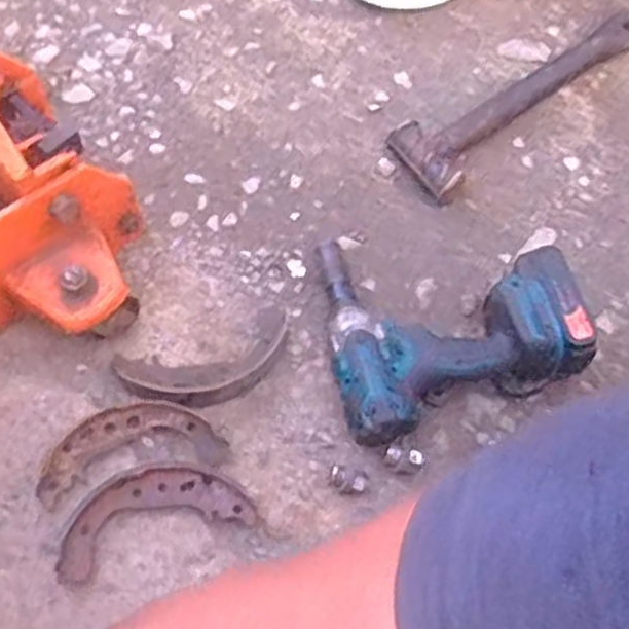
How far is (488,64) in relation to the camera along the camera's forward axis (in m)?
0.920

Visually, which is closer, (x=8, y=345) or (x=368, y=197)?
(x=8, y=345)

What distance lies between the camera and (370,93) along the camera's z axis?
0.906 metres

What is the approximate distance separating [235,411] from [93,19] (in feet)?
1.702

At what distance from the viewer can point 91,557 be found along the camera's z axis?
64.7 cm

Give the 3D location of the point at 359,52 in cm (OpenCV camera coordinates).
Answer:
(5.1, -30.2, 92.5)

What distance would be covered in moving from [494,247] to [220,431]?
0.345 meters

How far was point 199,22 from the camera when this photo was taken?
0.937 meters

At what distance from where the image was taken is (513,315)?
71.7 centimetres

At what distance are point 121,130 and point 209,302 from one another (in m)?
0.242

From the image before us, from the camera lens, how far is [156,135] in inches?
34.32

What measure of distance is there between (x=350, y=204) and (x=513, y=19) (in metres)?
0.312

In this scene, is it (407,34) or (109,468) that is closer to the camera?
(109,468)

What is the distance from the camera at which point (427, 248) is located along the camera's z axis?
0.818 meters

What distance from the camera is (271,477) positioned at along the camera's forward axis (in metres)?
0.698

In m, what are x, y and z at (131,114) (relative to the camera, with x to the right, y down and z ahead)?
(-0.207, -0.223, 0.881)

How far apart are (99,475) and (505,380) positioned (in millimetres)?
387

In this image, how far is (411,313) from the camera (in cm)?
78.9

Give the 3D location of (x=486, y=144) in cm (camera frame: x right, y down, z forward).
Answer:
(18.5, -18.2, 85.6)

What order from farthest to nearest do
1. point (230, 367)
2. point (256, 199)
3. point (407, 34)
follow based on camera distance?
point (407, 34) > point (256, 199) > point (230, 367)

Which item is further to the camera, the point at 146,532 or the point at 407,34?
the point at 407,34

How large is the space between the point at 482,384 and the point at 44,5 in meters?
0.674

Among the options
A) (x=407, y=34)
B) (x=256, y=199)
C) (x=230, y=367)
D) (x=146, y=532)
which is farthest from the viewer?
(x=407, y=34)
